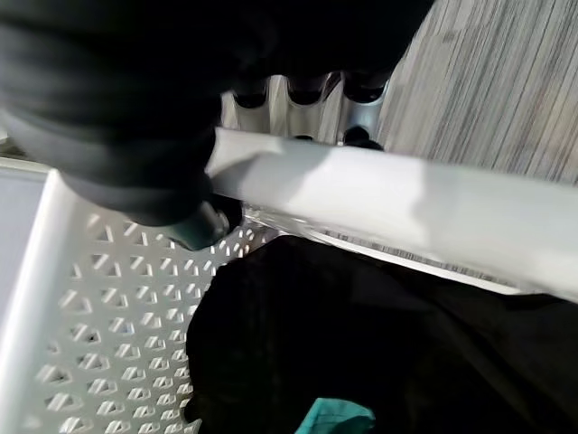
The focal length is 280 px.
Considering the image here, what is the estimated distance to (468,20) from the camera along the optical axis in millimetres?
673

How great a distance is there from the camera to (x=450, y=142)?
0.687 meters

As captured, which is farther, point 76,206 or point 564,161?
point 564,161

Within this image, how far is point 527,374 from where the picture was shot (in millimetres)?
131

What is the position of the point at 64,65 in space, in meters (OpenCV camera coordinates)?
(-0.033, -0.026, 0.044)

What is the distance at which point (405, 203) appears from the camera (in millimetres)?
78

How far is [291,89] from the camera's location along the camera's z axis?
0.387ft

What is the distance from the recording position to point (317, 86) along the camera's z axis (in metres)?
0.113

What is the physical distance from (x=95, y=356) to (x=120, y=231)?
55mm

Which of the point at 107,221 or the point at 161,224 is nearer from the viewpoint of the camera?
the point at 161,224

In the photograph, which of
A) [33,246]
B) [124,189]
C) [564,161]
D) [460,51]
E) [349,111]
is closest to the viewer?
[124,189]

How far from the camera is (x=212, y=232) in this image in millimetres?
97

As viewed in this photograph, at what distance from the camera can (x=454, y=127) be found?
0.681 meters

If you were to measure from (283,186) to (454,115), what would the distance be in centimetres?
77.3

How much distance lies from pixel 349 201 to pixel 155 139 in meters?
0.055

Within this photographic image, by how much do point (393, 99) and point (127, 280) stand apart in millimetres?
839

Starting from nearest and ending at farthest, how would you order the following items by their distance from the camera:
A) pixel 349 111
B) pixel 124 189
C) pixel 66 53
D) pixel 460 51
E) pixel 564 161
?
pixel 66 53 → pixel 124 189 → pixel 349 111 → pixel 564 161 → pixel 460 51

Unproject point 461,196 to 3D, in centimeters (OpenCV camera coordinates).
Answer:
(4.7, -0.9, 7.2)

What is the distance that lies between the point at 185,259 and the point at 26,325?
6.8 cm

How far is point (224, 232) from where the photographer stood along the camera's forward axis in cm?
10.5

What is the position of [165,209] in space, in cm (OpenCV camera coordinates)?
(-2.9, -0.6, 7.6)

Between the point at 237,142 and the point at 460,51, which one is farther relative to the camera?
the point at 460,51

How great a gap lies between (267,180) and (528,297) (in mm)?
140
